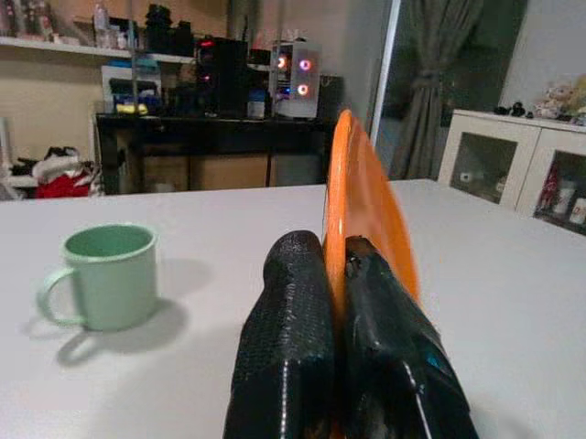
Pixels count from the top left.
the spot at column 332, row 218 depth from viewpoint ... 8.5 cm
greater camera distance (the spot at column 526, row 185, the spot at column 173, row 298) ... The spot at column 526, row 185
sensor-to-spot at column 179, row 280 distance ... 45.1 cm
farther from camera (the spot at column 557, row 187 vs the spot at column 46, row 384) ... The spot at column 557, row 187
spatial distance the spot at column 46, row 384 to the spot at column 173, row 298 ... 14.4 cm
